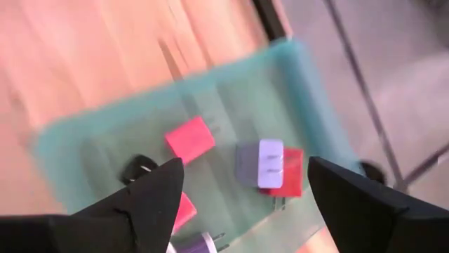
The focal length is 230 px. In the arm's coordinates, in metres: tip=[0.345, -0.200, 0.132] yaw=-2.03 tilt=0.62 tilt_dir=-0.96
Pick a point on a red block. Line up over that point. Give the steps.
Red block: at (189, 138)
Going straight down, the gripper lands at: (195, 165)
Offset right in the picture ≈ -0.013 m
Offset up in the picture ≈ 0.024 m
Picture right, in the arm's axes = (cos(yaw), sin(yaw)) = (cos(-2.03), sin(-2.03)) = (-0.443, -0.896)
Picture up, in the arm's axes = (-sin(yaw), cos(yaw)) = (0.896, -0.443)
Move = offset right * picture right + offset up * picture up = -0.013 * (-0.443, -0.896) + 0.024 * (0.896, -0.443) = (0.027, 0.001) m
Target = tip + move = (0.345, -0.200) + (0.027, 0.001) = (0.372, -0.199) m
Distance to move = sqrt(0.027^2 + 0.001^2) = 0.027 m
Lined up already (within 0.02 m)? 0.027 >= 0.02, so no
